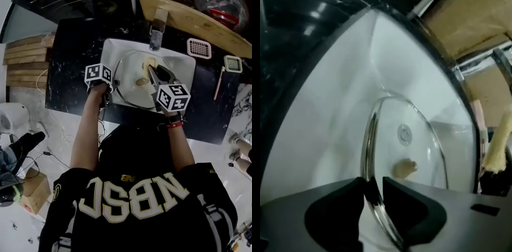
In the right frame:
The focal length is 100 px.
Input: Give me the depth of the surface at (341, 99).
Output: Approx. 10.8 cm.
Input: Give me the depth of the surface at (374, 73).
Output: Approx. 19.7 cm.
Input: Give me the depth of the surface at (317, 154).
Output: Approx. 8.0 cm.
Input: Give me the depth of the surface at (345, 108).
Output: Approx. 11.7 cm.
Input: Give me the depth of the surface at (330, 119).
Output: Approx. 9.4 cm.
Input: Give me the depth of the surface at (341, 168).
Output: Approx. 11.2 cm.
